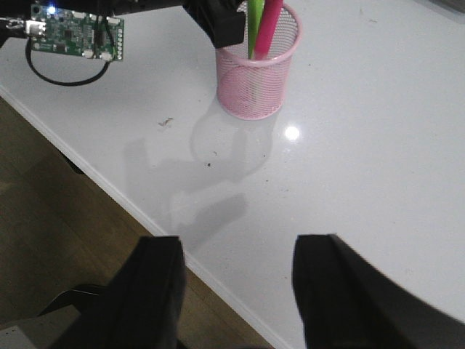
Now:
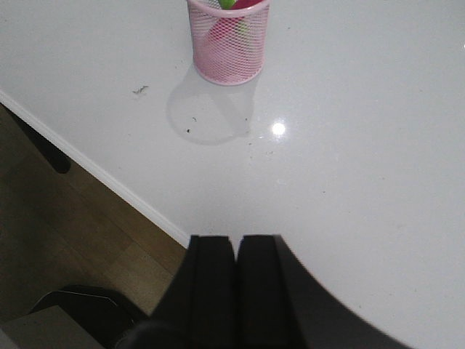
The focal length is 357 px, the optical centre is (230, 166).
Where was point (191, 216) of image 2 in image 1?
[209, 249]
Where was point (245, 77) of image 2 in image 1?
[266, 113]
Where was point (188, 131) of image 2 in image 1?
[209, 165]
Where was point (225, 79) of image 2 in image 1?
[246, 115]
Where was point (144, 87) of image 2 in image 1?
[169, 119]
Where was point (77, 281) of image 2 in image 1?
[90, 280]
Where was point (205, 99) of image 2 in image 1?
[226, 133]
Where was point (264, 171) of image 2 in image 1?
[280, 208]
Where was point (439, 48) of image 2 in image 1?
[457, 90]
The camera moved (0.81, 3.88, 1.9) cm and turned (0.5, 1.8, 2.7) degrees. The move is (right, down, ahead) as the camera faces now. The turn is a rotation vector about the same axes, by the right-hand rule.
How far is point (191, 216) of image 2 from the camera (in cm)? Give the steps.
Match in image 1: (209, 249)
Lens distortion: small
Without the rotation = (209, 249) rotated by (-0.5, -1.8, -2.7) degrees = (202, 254)
Shift in y = 254 − 216 = 38 px
Pixels from centre = 254 − 166 = 88 px
Depth = (focal length × move down − pixels from centre × move ahead) / shift = (357 × 3.88 − 88 × 1.9) / 38 = (1385.16 − 167.2) / 38 = 1217.96 / 38 = 32.1 cm
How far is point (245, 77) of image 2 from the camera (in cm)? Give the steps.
Match in image 1: (266, 113)
Lens distortion: small
Without the rotation = (266, 113) rotated by (-0.5, -1.8, -2.7) degrees = (252, 115)
Shift in y = 115 − 77 = 38 px
Pixels from centre = 115 − 166 = -51 px
Depth = (focal length × move down − pixels from centre × move ahead) / shift = (357 × 3.88 − (-51) × 1.9) / 38 = (1385.16 − (-96.9)) / 38 = 1482.06 / 38 = 39.0 cm
